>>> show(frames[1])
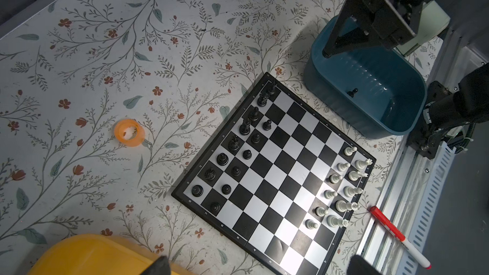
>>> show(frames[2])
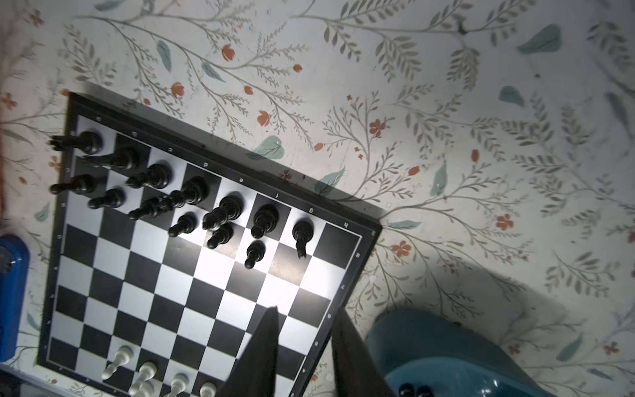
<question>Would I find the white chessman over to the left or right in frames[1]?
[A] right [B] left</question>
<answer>A</answer>
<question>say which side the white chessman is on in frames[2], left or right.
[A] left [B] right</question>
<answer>A</answer>
